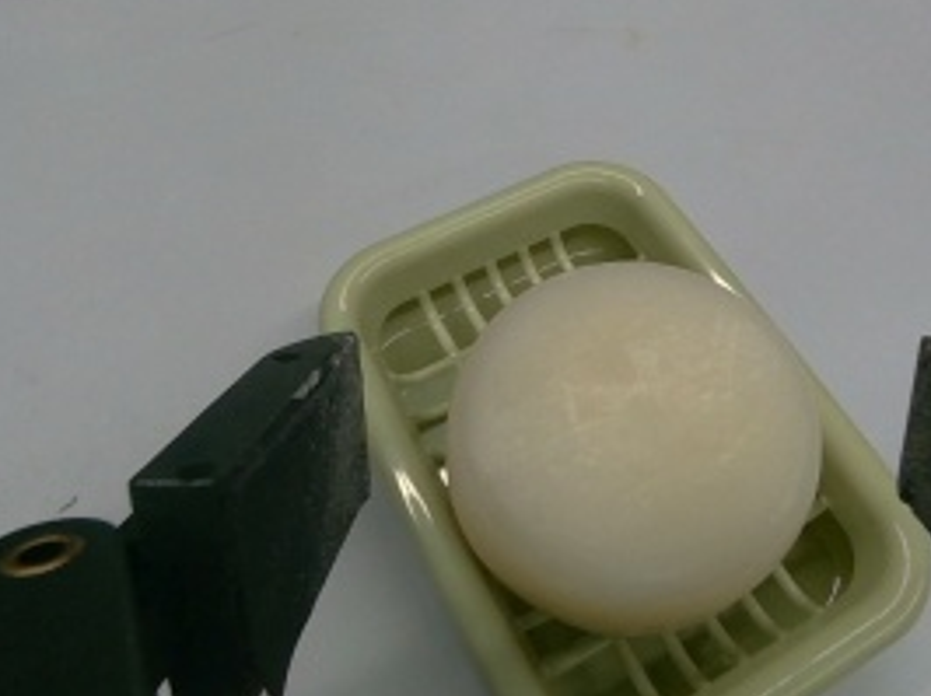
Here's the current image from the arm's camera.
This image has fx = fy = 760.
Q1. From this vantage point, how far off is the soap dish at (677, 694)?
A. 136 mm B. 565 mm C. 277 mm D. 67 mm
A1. A

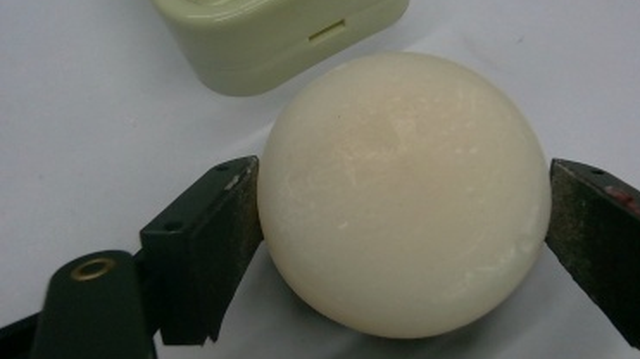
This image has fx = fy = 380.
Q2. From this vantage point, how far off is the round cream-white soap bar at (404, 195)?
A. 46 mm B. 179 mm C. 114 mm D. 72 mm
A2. D

